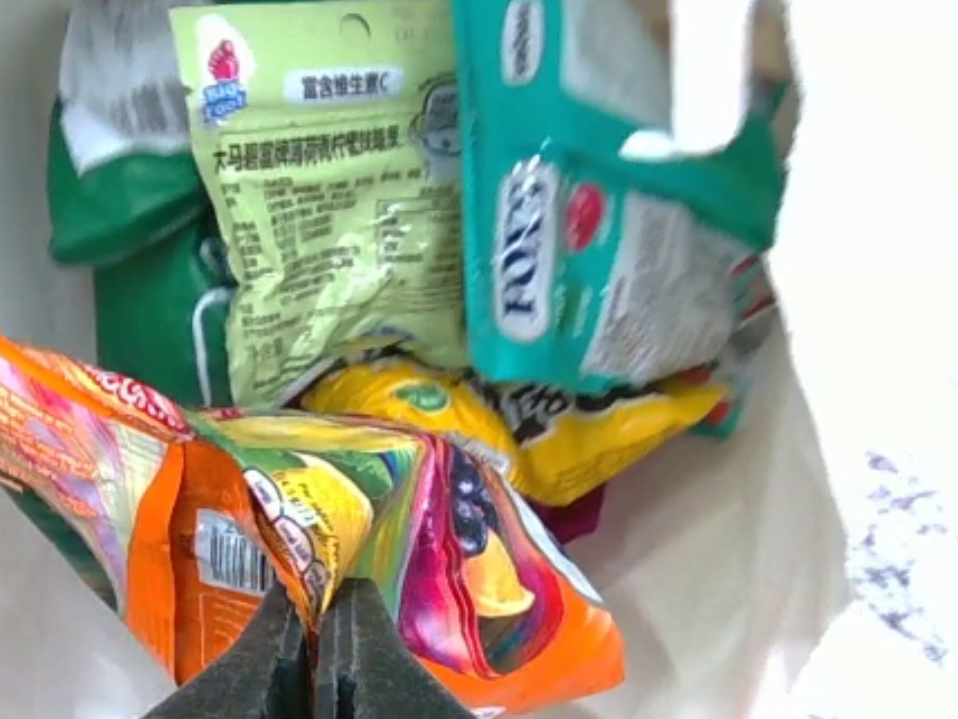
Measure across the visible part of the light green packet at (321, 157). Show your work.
True size ≈ 8.7 cm
Edge pixels: (310, 0), (336, 364)
Size in the image = √((336 − 310)² + (364 − 0)²) = 365 px
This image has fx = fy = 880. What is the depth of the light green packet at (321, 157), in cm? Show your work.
Distance = focal length × true size ÷ size in the image = 880 × 8.7 ÷ 365 = 21.0 cm
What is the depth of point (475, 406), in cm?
24.1
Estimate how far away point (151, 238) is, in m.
0.225
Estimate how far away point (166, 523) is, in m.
0.143
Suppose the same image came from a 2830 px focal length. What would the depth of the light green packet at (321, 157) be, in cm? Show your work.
Distance = focal length × true size ÷ size in the image = 2830 × 8.7 ÷ 365 = 67.5 cm
